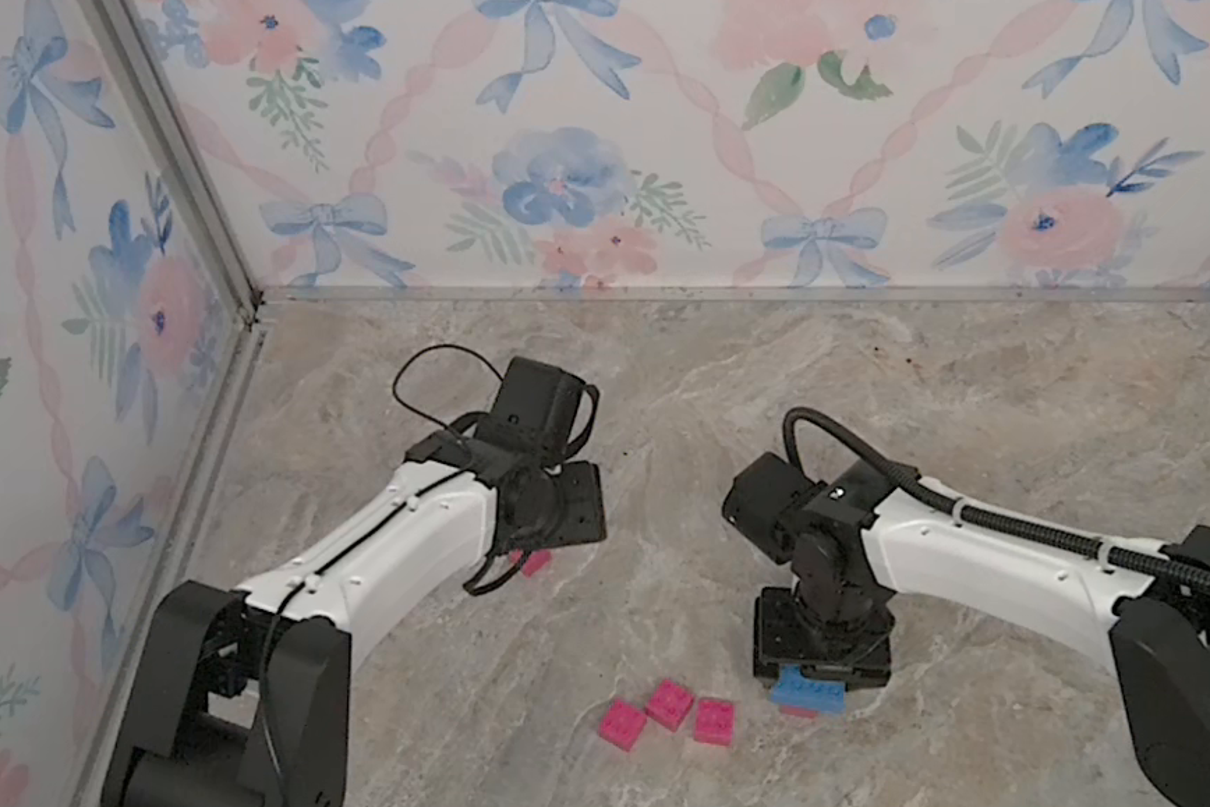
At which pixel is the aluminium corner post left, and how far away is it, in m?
(225, 246), 1.183 m
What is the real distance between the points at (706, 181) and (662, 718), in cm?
57.2
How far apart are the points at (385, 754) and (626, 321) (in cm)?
54.2
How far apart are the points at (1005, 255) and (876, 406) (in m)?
0.26
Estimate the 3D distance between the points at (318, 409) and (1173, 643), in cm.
89.4
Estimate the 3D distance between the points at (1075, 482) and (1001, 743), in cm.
30.1
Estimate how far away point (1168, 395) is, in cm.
114.7
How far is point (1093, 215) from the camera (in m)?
1.18
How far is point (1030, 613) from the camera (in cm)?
57.9
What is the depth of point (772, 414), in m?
1.13
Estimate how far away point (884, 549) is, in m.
0.65
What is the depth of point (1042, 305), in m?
1.23
